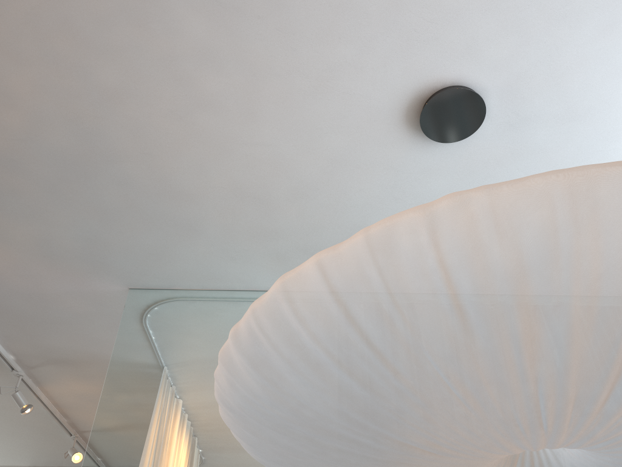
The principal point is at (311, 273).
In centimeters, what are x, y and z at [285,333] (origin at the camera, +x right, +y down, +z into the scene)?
(-4, 10, 92)

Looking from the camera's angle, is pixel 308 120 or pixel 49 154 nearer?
pixel 308 120

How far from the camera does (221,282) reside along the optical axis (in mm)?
2847

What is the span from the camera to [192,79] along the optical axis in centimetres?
191

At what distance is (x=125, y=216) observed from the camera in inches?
96.8

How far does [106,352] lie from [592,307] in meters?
3.23

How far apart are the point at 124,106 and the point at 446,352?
1653 millimetres

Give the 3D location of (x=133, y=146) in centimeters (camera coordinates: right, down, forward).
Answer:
(-71, -51, 214)

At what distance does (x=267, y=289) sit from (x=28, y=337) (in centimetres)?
159

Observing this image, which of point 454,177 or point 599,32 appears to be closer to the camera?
point 599,32

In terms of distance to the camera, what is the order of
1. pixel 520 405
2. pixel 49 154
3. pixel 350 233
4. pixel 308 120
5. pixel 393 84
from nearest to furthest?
1. pixel 520 405
2. pixel 393 84
3. pixel 308 120
4. pixel 49 154
5. pixel 350 233

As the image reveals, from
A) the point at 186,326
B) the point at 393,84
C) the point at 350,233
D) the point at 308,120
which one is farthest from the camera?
the point at 186,326

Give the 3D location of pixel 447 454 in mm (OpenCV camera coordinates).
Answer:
(267, 352, 1049)

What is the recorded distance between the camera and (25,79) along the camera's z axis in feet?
6.27

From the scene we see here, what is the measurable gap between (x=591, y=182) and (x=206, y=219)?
1960mm

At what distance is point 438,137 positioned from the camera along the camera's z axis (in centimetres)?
206

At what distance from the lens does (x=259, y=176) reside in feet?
7.42

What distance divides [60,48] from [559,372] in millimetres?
1825

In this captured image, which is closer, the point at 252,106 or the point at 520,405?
the point at 520,405

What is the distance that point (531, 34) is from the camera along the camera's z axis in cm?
177

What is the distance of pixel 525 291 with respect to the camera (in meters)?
0.75

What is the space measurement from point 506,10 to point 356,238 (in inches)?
51.4

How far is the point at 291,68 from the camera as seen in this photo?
1.87 m
